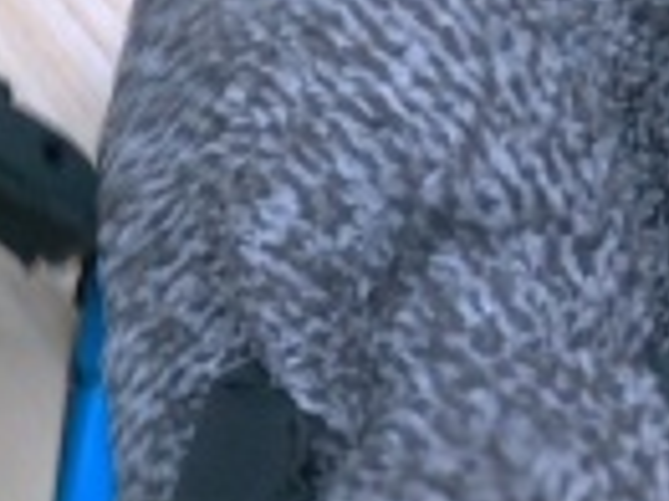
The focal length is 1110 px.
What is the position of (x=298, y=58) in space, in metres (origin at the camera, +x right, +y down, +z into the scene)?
(-0.003, -0.017, 0.104)

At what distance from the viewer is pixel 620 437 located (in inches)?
3.08

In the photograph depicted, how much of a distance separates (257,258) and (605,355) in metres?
0.03

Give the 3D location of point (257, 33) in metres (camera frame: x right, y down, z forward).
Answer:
(-0.007, -0.020, 0.108)

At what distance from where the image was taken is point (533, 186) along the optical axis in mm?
97

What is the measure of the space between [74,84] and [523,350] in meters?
0.11

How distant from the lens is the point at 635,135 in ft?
0.35

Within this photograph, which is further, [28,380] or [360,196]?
[28,380]

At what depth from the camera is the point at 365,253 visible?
9.5 centimetres

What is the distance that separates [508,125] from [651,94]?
0.02 meters

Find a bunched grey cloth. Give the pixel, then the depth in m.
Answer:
[508,278], 0.092 m

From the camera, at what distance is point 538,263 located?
0.09 meters

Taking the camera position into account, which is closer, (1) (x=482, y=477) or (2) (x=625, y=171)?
(1) (x=482, y=477)

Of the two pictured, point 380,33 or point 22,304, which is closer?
point 380,33

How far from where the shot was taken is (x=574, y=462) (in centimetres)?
7.5

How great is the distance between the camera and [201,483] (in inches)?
3.11

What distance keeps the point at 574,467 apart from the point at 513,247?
0.97 inches

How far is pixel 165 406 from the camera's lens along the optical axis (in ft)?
0.32
